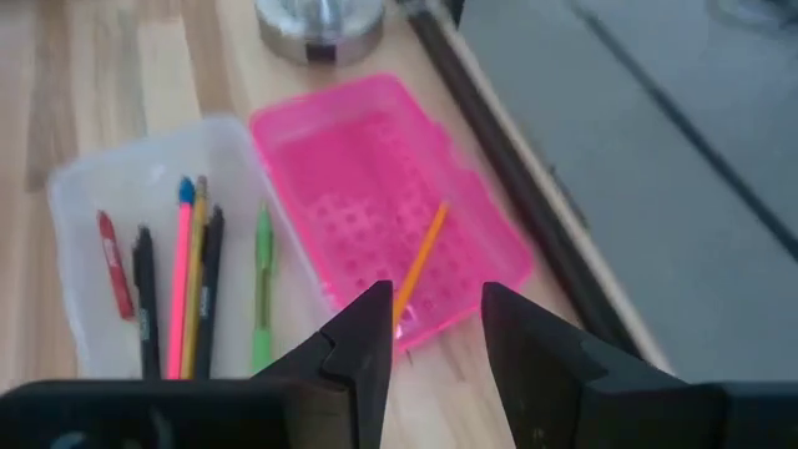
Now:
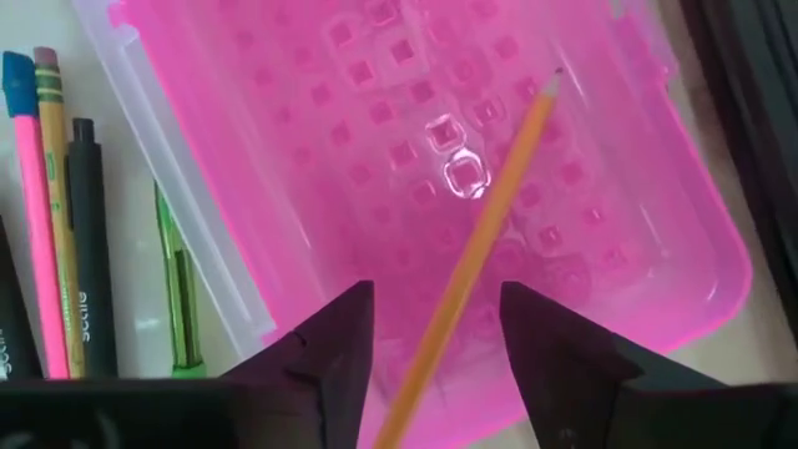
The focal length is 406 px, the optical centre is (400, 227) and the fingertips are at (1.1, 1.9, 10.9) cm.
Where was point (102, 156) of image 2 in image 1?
[225, 225]
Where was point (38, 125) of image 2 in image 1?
[191, 209]
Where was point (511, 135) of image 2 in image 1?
[429, 222]
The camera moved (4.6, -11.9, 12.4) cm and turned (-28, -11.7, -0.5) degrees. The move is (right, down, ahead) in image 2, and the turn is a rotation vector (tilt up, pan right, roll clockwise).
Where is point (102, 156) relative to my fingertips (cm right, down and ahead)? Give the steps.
In image 1: (225, 225)
Lens distortion: small
With the camera's turn undone = (225, 225) rotated by (28, 11.7, 0.5) degrees = (303, 14)
Shift in x = 303 - 102 = 201 px
Pixels from centre = 303 - 400 = -97 px
Depth = (focal length * move right - pixels from centre * move ahead) / shift = (406 * 4.6 - (-97) * 12.4) / 201 = (1867.6 - (-1202.8)) / 201 = 3070.4 / 201 = 15.3 cm
Right of the camera ~ -11.4 cm
Down from the camera ~ -2.7 cm
Offset = (right, down, depth) - fingertips = (-11.4, -2.7, 15.3) - (1.1, 1.9, 10.9) = (-12.5, -4.6, 4.4) cm
Between the fingers? no
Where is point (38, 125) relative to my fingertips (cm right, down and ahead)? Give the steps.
In image 1: (191, 209)
Lens distortion: small
With the camera's turn undone = (191, 209) rotated by (28, 11.7, 0.5) degrees = (267, -3)
Shift in x = 267 - 38 = 229 px
Pixels from centre = 267 - 400 = -133 px
Depth = (focal length * move right - pixels from centre * move ahead) / shift = (406 * 4.6 - (-133) * 12.4) / 229 = (1867.6 - (-1649.2)) / 229 = 3516.8 / 229 = 15.4 cm
Right of the camera ~ -13.9 cm
Down from the camera ~ -3.9 cm
Offset = (right, down, depth) - fingertips = (-13.9, -3.9, 15.4) - (1.1, 1.9, 10.9) = (-15.0, -5.8, 4.5) cm
Between the fingers? no
